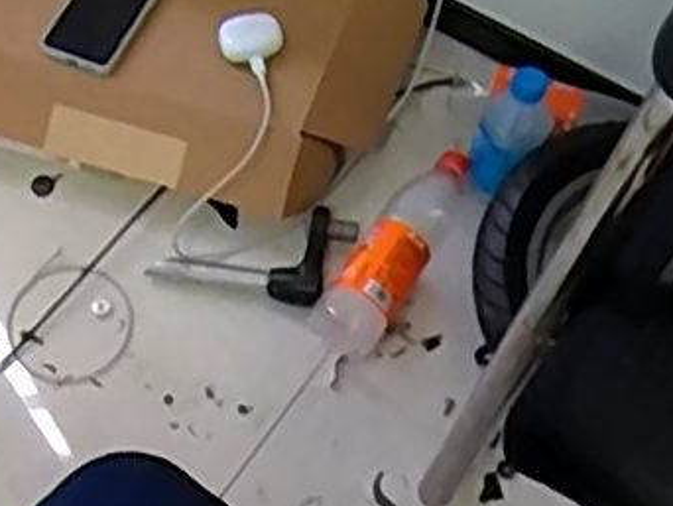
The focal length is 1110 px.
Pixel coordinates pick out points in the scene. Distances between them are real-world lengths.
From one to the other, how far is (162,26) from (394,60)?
0.773 feet

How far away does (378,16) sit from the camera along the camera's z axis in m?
1.138

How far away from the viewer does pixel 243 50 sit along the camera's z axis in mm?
1070

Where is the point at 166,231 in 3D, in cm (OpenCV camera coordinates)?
(-16.9, -2.2, 109.6)

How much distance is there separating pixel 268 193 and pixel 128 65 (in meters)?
0.185

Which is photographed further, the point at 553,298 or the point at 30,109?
the point at 30,109

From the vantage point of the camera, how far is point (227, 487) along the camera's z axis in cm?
100.2

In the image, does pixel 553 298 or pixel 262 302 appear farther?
pixel 262 302

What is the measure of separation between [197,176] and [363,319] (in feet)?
0.758

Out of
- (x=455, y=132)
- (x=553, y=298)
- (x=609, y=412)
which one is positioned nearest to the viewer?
(x=609, y=412)

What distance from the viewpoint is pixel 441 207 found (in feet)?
3.639

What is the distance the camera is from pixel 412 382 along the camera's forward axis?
3.399ft

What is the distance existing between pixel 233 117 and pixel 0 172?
262 millimetres

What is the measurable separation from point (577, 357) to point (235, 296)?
1.737 feet

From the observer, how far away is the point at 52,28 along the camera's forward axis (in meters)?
1.084

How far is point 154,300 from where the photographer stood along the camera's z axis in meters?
1.063

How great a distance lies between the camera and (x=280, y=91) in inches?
41.98

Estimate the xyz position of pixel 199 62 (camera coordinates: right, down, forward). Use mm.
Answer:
(-132, -183, 1073)

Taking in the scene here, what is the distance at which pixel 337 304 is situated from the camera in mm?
993

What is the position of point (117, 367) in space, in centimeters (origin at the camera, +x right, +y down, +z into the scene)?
(-20.7, 10.8, 103.7)

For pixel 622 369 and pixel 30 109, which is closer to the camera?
pixel 622 369

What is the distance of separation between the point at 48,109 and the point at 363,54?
0.315 meters

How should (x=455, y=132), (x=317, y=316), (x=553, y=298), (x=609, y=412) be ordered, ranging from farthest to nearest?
1. (x=455, y=132)
2. (x=317, y=316)
3. (x=553, y=298)
4. (x=609, y=412)
